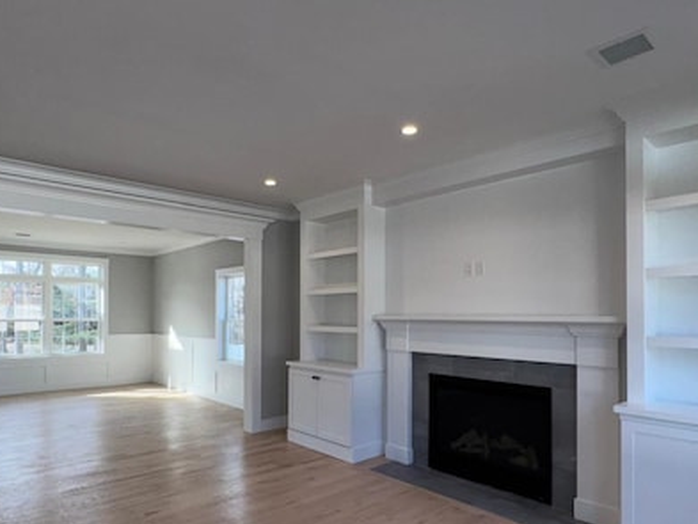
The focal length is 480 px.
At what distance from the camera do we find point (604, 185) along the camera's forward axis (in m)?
3.51

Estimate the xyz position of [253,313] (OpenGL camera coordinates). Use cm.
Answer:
(-114, -63, -556)

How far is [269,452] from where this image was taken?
15.1 feet

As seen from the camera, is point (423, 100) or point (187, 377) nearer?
point (423, 100)

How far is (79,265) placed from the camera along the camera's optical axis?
8655 millimetres

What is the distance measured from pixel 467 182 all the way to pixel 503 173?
0.30m

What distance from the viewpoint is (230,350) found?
7.49 m

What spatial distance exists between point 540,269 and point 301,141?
203cm

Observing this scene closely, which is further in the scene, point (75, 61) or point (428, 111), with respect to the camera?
point (428, 111)

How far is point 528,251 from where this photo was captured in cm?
387

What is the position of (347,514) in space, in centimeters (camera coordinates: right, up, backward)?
(-2, -175, -318)

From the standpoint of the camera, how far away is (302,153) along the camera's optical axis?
380 cm

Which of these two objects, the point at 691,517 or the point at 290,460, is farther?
the point at 290,460

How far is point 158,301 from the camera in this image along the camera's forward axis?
364 inches

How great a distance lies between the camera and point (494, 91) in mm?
2848

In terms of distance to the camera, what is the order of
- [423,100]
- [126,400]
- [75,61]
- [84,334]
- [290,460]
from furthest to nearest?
[84,334] > [126,400] > [290,460] > [423,100] > [75,61]

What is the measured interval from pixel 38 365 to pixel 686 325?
29.5 feet

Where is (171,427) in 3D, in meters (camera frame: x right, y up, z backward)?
(-2.18, -2.03, -5.58)

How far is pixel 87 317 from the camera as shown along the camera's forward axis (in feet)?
28.6

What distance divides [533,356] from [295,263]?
10.5 ft

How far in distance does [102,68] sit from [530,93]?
2.27 metres

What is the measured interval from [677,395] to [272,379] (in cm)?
398

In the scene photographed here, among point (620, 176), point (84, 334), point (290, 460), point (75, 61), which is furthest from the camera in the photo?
point (84, 334)
